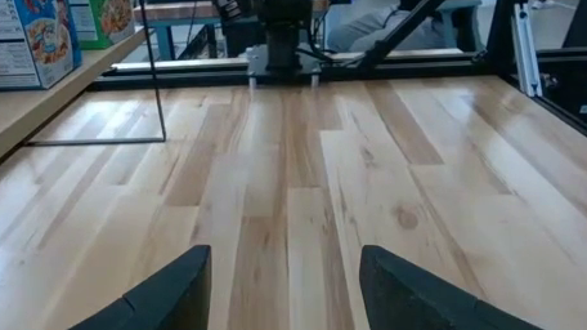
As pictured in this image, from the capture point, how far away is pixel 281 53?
0.73 metres

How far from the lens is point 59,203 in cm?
42.1

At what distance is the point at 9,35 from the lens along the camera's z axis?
26.1 centimetres

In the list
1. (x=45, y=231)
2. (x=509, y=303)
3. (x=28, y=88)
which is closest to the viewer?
(x=28, y=88)

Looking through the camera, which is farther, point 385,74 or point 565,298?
point 385,74

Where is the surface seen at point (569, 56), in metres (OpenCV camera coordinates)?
(0.466, -0.183, 0.765)

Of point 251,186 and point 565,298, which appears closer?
point 565,298

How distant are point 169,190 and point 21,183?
185mm

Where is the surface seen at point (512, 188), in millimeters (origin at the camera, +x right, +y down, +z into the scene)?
(218, 25, 437)

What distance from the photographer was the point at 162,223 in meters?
0.39

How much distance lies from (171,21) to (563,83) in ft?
4.58

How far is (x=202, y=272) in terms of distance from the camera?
8.7cm

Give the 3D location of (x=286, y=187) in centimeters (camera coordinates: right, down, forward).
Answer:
(-0.9, 2.4, 44.4)

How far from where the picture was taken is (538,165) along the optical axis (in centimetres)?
47.9

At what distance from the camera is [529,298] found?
0.31 m

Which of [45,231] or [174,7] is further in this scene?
[174,7]

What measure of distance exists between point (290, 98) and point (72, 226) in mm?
398

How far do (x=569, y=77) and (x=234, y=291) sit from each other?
71.7 centimetres

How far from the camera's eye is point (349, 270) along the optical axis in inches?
13.14

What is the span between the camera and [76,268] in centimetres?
33.2

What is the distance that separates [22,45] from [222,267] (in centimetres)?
21.6

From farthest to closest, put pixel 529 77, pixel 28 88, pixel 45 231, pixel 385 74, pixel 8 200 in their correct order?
pixel 385 74, pixel 529 77, pixel 8 200, pixel 45 231, pixel 28 88

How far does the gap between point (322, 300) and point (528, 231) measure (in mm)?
201
